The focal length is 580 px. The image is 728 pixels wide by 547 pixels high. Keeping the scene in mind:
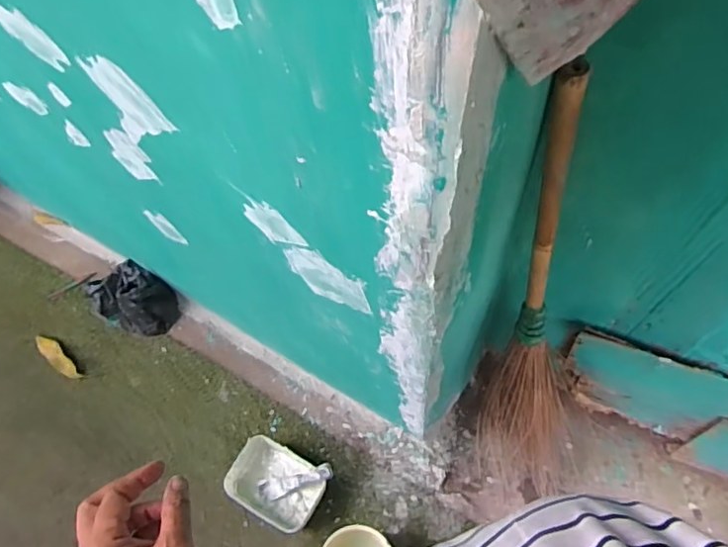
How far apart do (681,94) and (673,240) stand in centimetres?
25.8

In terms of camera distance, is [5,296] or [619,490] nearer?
[619,490]

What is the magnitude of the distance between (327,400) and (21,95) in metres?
0.92

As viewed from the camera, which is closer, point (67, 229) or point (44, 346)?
point (44, 346)

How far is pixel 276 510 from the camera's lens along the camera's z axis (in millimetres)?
1326

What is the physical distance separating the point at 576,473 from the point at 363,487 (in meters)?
0.51

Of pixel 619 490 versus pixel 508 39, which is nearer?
pixel 508 39

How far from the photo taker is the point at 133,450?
144.0 cm

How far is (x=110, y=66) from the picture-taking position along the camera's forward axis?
618 millimetres

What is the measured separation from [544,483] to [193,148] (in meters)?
1.08

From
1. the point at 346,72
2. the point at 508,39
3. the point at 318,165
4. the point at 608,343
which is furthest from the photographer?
the point at 608,343

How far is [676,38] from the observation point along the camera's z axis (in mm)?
542

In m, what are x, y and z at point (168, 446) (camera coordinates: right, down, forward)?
(-0.481, 0.427, 1.437)

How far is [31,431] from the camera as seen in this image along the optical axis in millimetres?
1527

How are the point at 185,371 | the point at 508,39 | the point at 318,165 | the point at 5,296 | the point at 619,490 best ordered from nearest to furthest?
the point at 508,39 → the point at 318,165 → the point at 619,490 → the point at 185,371 → the point at 5,296

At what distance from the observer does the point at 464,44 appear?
31.0 centimetres

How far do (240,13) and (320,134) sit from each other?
0.11 m

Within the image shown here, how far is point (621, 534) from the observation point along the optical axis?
12.14 inches

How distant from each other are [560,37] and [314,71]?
0.545ft

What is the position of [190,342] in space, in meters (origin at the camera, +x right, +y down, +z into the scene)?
(-0.459, 0.183, 1.544)

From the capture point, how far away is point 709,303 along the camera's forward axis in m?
0.86

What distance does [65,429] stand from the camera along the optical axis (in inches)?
57.54

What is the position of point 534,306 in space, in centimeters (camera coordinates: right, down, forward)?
(27.7, 5.3, 93.6)
